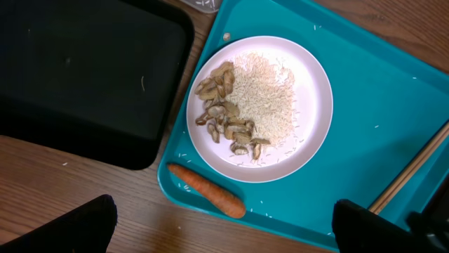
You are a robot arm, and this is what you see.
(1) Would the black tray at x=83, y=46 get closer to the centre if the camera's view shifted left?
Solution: yes
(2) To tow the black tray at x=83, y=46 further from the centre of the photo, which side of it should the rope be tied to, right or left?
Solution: left
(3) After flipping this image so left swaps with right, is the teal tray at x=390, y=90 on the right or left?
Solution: left
